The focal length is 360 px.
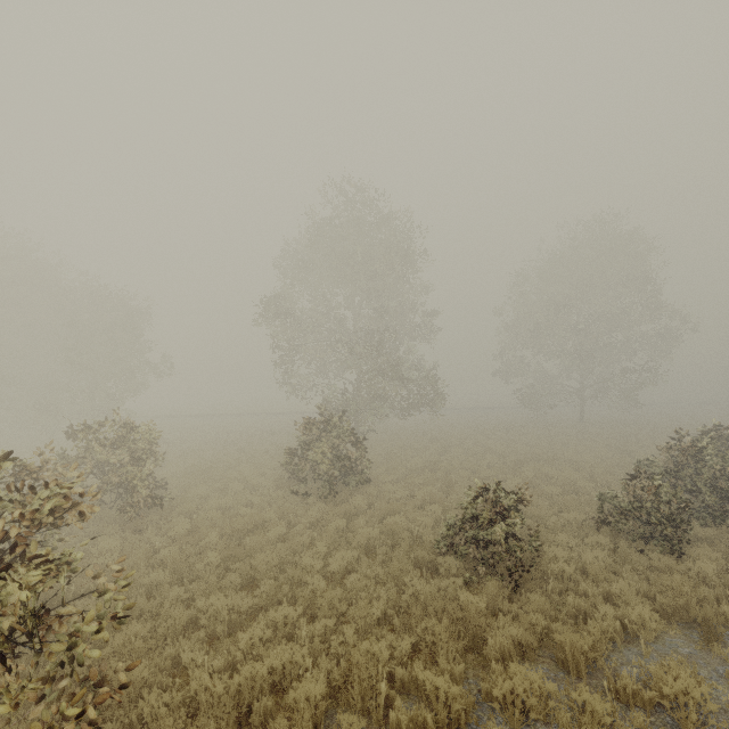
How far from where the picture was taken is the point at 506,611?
23.7 ft

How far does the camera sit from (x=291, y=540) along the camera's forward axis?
10.4 m

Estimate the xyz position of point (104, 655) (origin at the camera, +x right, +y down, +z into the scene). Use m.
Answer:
(-4.34, 4.86, 6.08)

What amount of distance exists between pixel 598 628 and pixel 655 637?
1555mm

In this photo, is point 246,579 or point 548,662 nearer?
point 548,662

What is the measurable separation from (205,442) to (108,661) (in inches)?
839

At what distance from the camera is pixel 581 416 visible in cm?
3434

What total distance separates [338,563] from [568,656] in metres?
4.84

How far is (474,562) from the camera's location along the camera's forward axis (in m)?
8.97

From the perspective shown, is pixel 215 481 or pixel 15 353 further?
pixel 15 353

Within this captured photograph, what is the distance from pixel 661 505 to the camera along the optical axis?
948 centimetres

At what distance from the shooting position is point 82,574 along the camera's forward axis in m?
8.80

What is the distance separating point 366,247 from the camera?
82.6 feet

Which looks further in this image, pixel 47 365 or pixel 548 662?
pixel 47 365

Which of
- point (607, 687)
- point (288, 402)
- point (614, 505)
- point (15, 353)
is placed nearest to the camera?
point (607, 687)

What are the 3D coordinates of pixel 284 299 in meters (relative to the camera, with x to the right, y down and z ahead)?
(-5.39, -4.40, 24.48)

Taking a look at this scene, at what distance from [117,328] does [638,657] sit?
3207 cm

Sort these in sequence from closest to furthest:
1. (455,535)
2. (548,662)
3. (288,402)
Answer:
(548,662)
(455,535)
(288,402)

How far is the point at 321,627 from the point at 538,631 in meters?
3.87

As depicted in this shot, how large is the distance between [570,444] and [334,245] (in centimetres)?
2056

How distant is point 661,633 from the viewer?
6645mm

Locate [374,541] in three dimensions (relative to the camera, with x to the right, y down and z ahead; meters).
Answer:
(0.27, 4.98, 10.24)

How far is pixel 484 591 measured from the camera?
25.0ft
